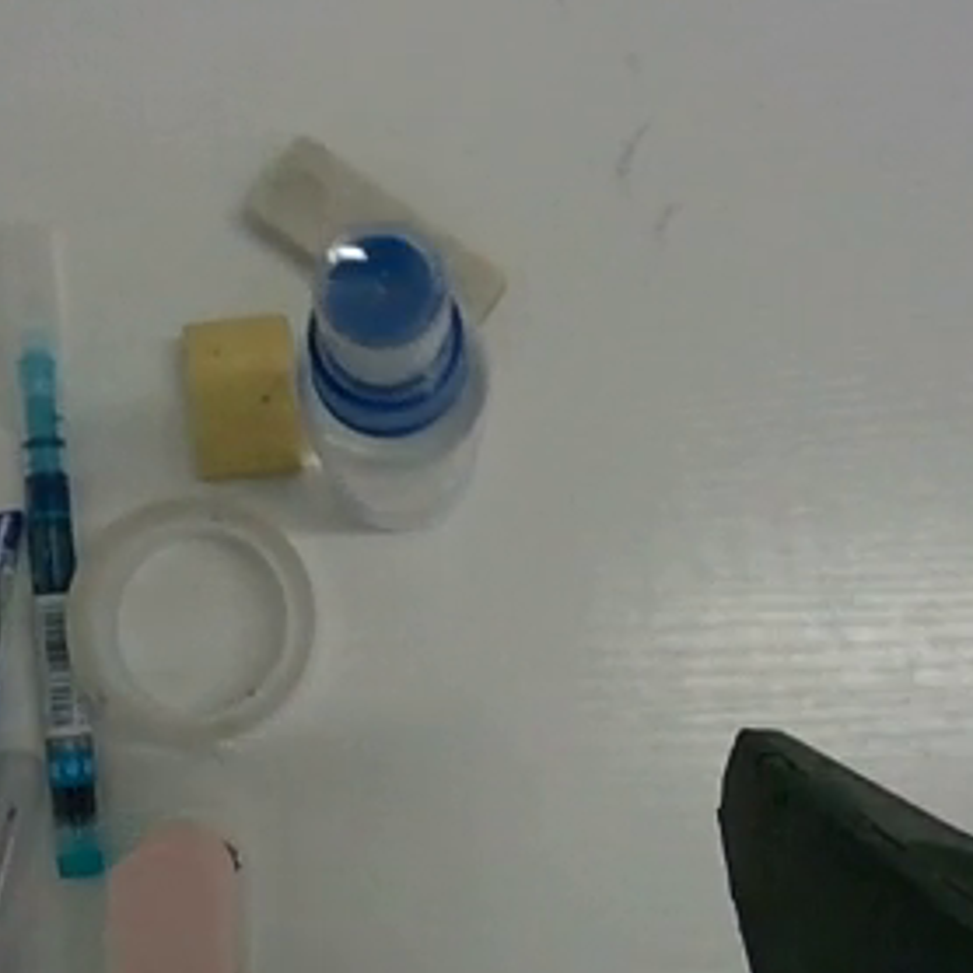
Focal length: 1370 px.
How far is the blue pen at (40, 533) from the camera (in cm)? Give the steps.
Actual size ≈ 14.1 cm
Edges: (17, 224), (67, 877)
Size in pixels = √((67 - 17)² + (877 - 224)²) = 655 px
Depth = focal length · actual size / size in pixels = 1370 · 14.1 / 655 = 29.5 cm
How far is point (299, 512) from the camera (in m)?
0.29
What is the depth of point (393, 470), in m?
0.22
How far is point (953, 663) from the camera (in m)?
0.28
